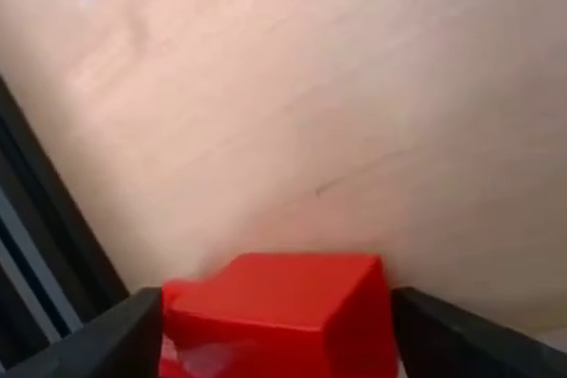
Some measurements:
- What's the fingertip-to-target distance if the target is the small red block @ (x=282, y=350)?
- 2.8 cm
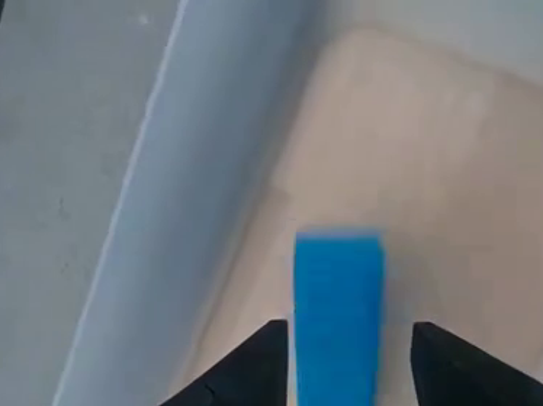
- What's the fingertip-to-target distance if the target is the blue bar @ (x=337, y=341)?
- 2.5 cm
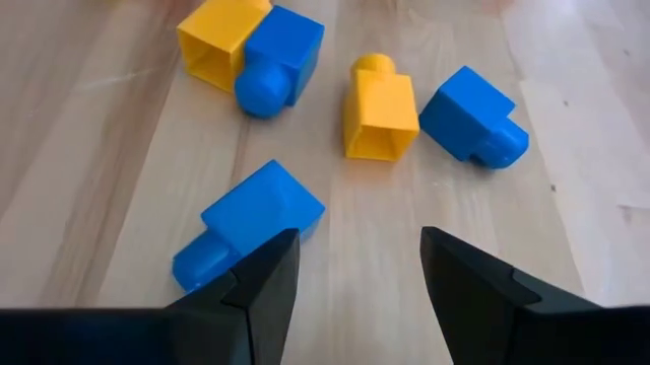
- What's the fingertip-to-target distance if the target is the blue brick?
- 4.3 cm
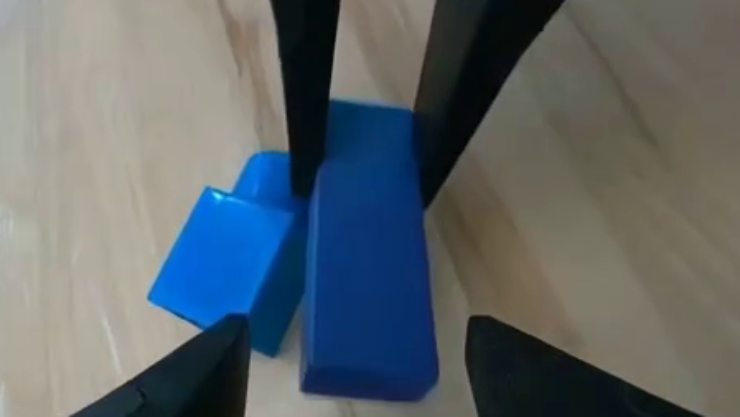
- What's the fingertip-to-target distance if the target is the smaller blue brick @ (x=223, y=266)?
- 5.5 cm
